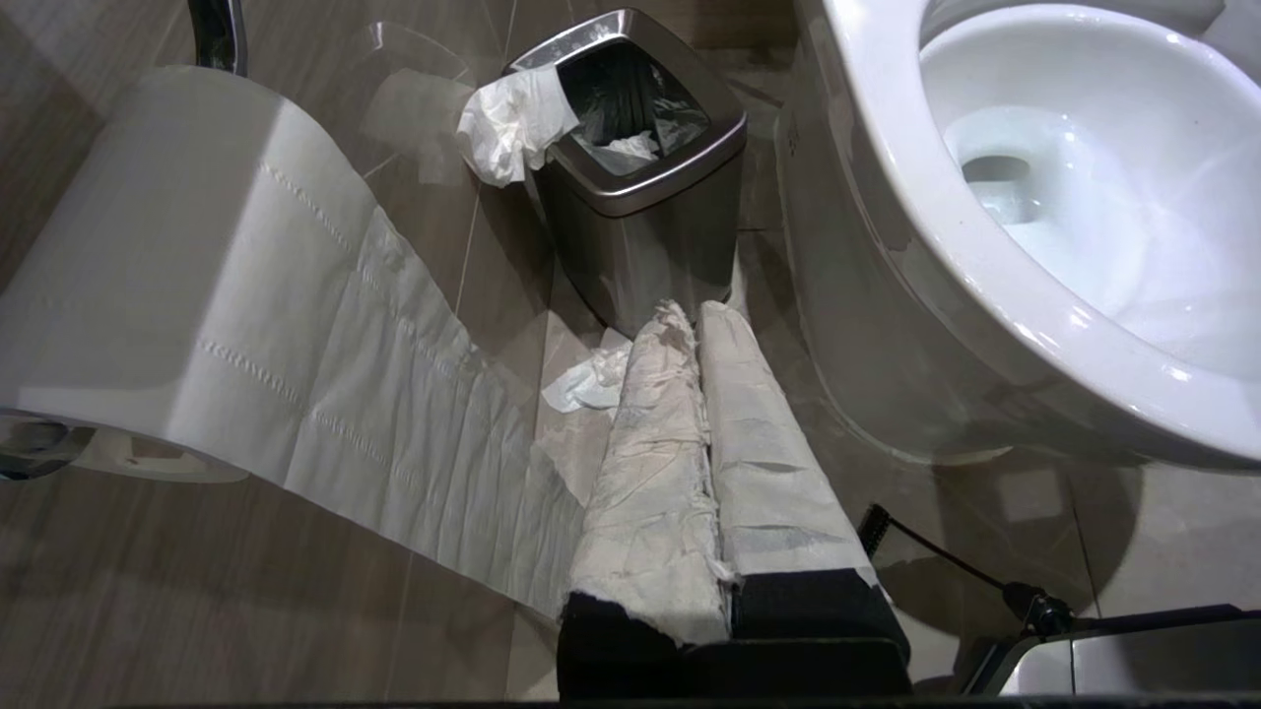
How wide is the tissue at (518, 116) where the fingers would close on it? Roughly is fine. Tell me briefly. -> Around 104mm across.
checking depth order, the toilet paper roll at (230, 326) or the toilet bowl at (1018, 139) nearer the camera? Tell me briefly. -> The toilet paper roll, by the look of it.
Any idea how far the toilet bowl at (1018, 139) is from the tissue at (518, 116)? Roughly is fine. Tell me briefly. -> Estimated: 465mm.
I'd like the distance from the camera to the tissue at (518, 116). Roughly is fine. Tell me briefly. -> I'd say 585mm.
